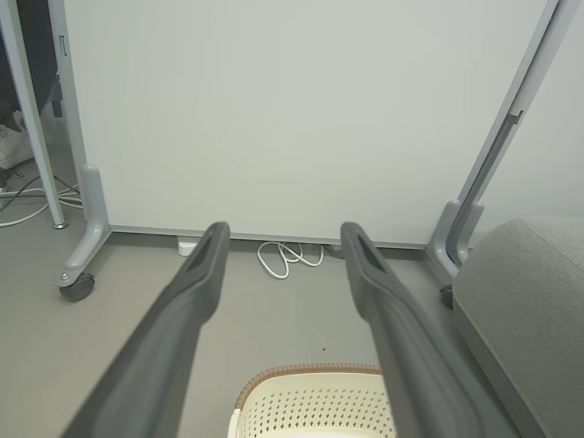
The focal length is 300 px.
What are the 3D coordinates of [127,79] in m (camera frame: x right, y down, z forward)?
(-0.332, -0.283, 0.588)

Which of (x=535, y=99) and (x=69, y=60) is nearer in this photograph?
(x=69, y=60)

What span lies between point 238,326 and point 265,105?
1.598ft

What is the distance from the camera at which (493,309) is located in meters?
0.55

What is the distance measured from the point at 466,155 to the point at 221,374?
2.514 feet

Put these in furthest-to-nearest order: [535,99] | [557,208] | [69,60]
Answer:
[557,208] > [535,99] > [69,60]

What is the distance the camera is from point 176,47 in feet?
1.86

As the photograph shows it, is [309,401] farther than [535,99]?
No

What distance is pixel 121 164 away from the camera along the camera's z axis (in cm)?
68.3

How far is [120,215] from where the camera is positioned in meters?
0.76

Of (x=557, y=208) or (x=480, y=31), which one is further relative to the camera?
(x=557, y=208)

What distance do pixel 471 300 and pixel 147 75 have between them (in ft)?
2.65

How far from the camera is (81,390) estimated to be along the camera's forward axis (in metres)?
0.50

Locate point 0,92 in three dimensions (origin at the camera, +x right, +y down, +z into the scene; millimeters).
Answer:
(-1077, -466, 1042)

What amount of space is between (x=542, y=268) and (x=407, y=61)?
1.553ft

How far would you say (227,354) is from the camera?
59.7 cm

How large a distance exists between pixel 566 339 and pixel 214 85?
2.446ft

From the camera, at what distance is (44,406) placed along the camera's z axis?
1.546 feet

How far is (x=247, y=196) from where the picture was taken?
2.485 ft

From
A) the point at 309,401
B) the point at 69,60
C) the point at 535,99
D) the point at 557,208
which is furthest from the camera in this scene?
the point at 557,208

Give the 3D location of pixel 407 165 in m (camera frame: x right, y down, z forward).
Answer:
(0.297, -0.137, 0.753)

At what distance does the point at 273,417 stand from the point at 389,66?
694 mm

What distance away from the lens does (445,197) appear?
0.82 m
